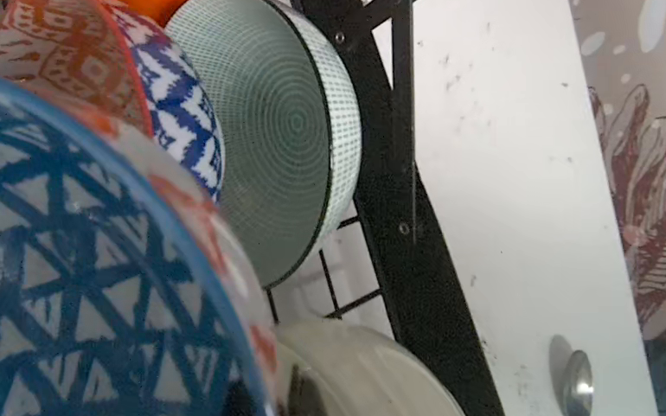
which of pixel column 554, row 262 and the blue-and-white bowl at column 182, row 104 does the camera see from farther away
pixel column 554, row 262

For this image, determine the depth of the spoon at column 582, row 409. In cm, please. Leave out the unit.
43.3

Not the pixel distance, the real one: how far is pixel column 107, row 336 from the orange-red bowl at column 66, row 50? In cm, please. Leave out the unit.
7.4

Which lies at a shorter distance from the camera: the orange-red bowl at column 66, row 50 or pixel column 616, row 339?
orange-red bowl at column 66, row 50

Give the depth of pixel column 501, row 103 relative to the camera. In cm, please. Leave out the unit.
47.1

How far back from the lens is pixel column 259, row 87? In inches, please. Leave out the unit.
9.1

